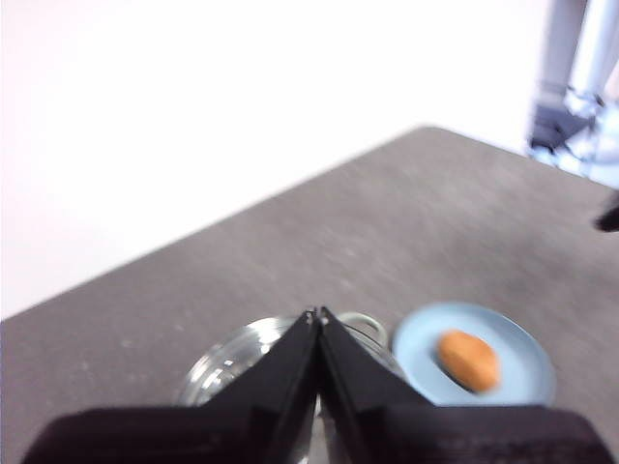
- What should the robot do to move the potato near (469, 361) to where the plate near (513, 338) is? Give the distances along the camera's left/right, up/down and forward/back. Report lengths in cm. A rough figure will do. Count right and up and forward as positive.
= 8, 1, 6
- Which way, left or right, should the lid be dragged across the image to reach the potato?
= right
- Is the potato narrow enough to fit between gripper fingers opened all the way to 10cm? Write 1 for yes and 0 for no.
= 1
